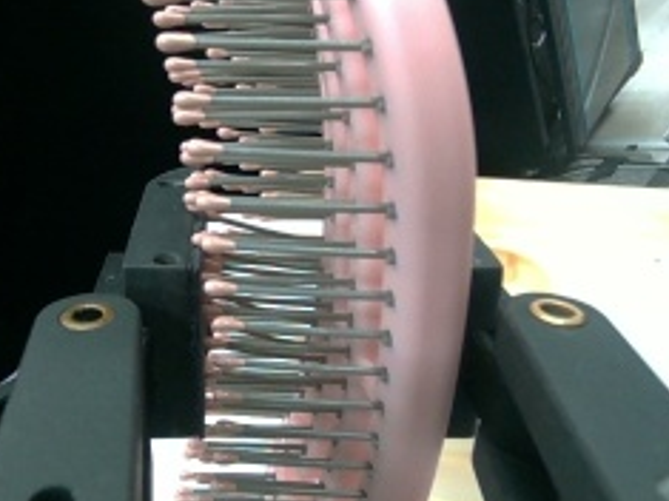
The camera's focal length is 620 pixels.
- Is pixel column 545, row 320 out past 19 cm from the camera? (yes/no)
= No
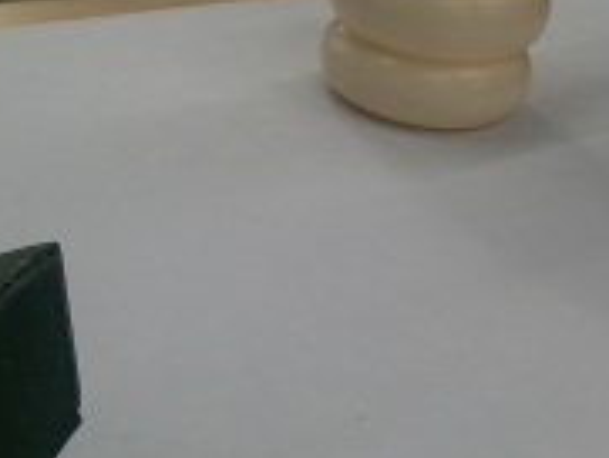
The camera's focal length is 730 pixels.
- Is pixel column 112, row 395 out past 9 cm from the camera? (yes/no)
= Yes
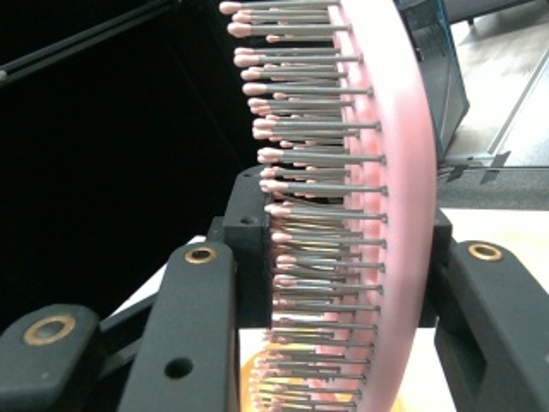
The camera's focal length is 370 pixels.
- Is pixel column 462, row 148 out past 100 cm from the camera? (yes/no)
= Yes
